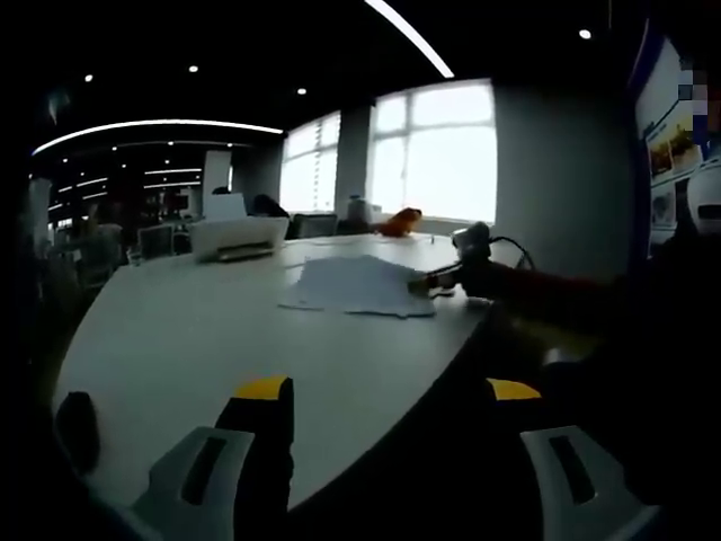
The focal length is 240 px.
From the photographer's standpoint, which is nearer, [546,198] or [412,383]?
[412,383]

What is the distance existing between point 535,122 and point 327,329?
2.667 m

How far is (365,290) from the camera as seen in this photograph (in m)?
0.488

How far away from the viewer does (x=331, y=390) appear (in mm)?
209

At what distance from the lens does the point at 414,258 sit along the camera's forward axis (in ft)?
3.014

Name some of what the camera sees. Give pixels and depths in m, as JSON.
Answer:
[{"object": "table", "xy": [203, 349], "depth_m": 0.231}]

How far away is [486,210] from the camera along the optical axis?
2.230 metres

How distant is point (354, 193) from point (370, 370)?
3.185 meters

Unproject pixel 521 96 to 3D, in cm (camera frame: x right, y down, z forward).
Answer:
(149.9, -186.2, 168.1)

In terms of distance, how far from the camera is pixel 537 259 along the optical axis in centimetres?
196.0

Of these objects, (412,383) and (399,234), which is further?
(399,234)

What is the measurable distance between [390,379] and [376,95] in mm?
3575

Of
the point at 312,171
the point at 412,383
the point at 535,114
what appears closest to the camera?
the point at 412,383

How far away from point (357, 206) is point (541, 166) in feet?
6.740

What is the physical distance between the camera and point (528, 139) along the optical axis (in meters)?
1.778

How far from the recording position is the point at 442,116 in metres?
2.292

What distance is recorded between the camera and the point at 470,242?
17.12 inches

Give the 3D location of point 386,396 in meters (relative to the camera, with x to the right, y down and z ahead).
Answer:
(0.006, 0.121, 0.207)
